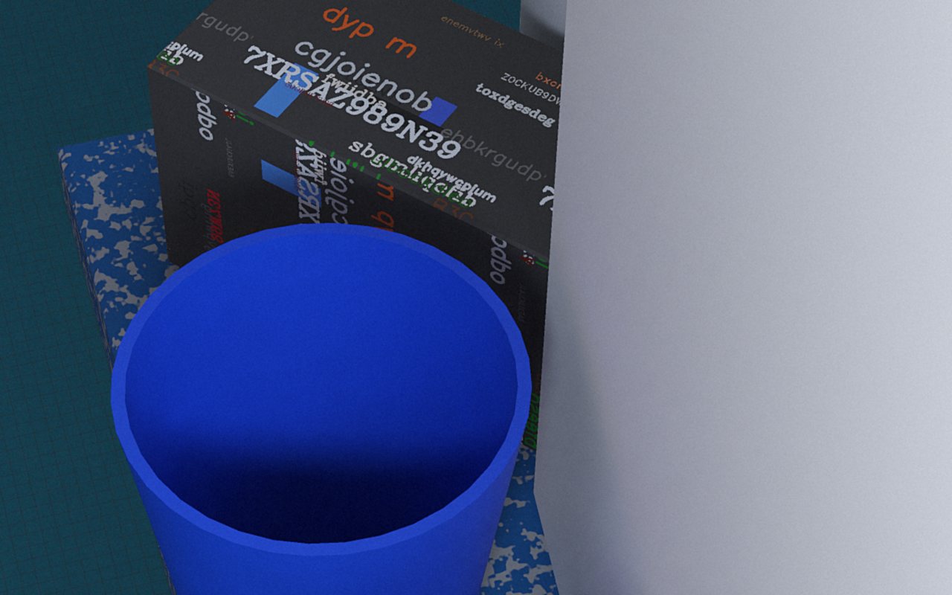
- What's the range from the camera to the point at [259, 320]? Give it in centimetres.
- 58.2 centimeters, roughly.
- the depth at the point at [291, 204]? Give it in centimetres.
- Somewhere near 65.0 centimeters.
- Checking: how far is the point at [689, 558] from my camera right now? Give it in centimetres.
- I'd estimate 47.3 centimeters.
- The point at [344, 594] — depth? Give it in centimetres.
- I'd say 52.9 centimeters.
- depth of the point at [292, 277]
Give it in centimetres.
- Estimated at 57.7 centimeters.
- Please tell me the depth of the point at [777, 330] as seen from the camera. Give it in centimetres.
- Its depth is about 38.6 centimeters.
- Quick one: depth of the point at [879, 390]? Give it in centimetres.
- Approximately 33.7 centimeters.
- Report the point-to-point distance between the point at [879, 390] and the point at [777, 330]. Give it in centimetres.
- approx 5.0 centimeters
